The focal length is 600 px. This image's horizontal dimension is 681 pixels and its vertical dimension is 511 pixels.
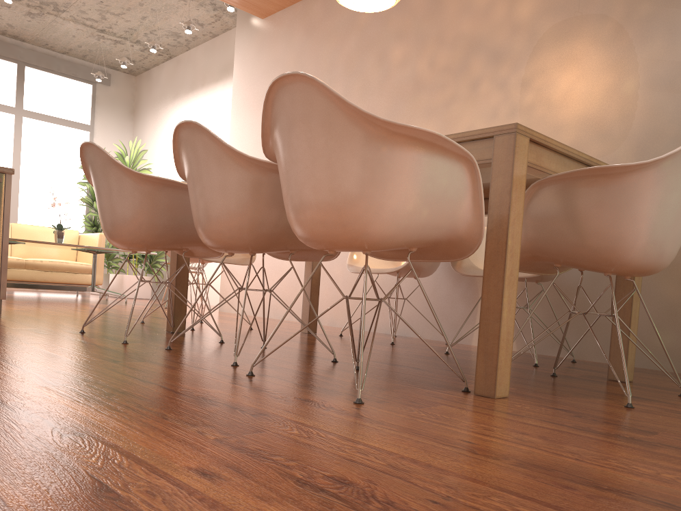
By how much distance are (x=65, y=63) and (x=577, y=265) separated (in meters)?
8.78

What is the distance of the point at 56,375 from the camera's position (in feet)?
5.34

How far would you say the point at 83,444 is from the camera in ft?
3.21

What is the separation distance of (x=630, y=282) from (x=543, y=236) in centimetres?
65

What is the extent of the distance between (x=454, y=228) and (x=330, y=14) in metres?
3.89

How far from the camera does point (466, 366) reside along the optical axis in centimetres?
259

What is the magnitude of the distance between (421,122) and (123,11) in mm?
4790

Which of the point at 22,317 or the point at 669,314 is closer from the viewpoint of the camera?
the point at 669,314

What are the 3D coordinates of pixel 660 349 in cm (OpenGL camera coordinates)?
(162, -48, -304)

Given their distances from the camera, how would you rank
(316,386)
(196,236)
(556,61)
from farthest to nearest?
(556,61) → (196,236) → (316,386)

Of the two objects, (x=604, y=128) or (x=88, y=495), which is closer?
(x=88, y=495)

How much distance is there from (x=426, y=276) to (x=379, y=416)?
248 cm

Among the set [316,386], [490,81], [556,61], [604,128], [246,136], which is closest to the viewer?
[316,386]

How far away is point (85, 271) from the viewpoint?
7253 mm

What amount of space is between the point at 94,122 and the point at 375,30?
5.93 m

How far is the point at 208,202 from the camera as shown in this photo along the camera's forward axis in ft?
7.40

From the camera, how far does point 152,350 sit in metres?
2.36

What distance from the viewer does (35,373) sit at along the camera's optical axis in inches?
64.5

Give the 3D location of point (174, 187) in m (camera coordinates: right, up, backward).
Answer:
(-0.72, 0.30, -2.67)

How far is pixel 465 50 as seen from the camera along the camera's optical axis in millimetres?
4135

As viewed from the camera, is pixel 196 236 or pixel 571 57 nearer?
pixel 196 236

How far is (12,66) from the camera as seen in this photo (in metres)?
8.48

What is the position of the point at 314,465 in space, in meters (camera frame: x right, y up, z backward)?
(-0.04, -0.34, -0.95)
